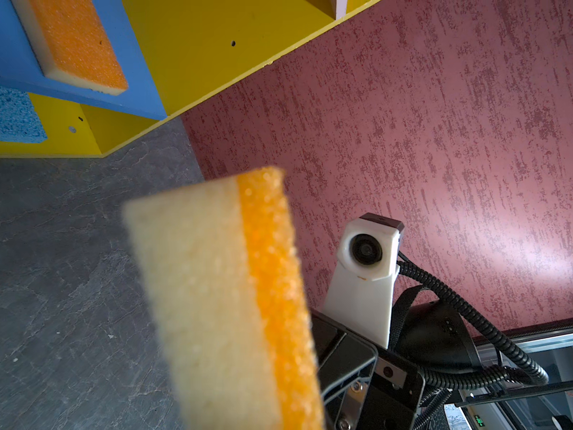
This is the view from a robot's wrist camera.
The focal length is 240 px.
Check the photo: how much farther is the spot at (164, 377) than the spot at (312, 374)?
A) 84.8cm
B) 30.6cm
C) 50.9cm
B)
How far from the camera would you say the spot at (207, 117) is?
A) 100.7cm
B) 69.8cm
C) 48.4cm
B)
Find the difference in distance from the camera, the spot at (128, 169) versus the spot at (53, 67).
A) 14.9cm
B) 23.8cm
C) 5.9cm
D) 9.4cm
B)
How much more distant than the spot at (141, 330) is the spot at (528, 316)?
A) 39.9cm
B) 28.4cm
B)
